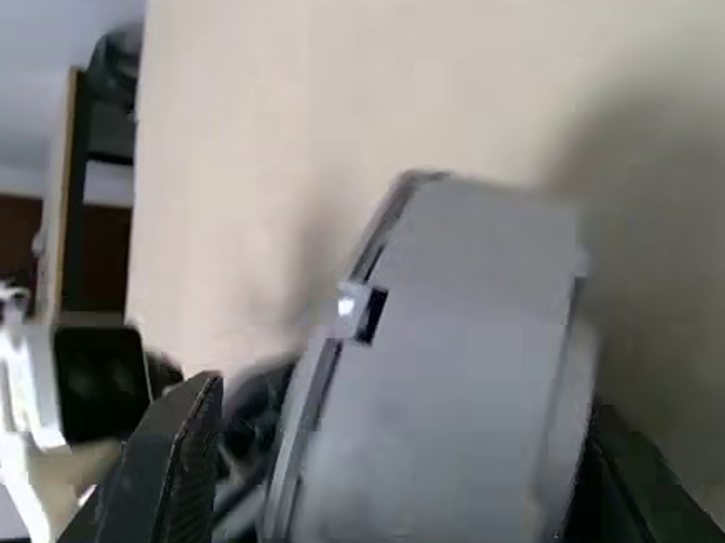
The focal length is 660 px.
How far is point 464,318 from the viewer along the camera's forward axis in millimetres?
79

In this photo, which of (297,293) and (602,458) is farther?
(297,293)

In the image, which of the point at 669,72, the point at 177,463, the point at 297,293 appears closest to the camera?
the point at 177,463

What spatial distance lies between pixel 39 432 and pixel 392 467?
4.79 inches

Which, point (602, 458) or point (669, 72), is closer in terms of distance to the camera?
point (602, 458)

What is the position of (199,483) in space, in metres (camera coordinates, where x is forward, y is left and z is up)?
(0.080, 0.020, -0.027)

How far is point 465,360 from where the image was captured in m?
0.077

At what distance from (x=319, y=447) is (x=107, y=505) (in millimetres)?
26

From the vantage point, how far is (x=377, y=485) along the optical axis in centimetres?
7.9

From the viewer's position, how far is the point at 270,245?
0.981ft

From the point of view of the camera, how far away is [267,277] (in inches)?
11.74

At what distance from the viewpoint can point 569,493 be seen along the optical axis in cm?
7.5

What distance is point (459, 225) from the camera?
0.092 meters

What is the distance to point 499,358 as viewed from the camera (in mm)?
78

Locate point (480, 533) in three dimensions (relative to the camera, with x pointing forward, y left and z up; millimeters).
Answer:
(77, -14, -31)

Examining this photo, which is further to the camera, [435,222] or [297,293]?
[297,293]

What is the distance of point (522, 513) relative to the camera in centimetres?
7.6

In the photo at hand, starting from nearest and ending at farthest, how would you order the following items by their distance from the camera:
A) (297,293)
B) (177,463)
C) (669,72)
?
(177,463) < (669,72) < (297,293)

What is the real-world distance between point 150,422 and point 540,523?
0.048m

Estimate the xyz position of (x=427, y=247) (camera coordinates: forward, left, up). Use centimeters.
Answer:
(8.8, -0.8, 0.3)
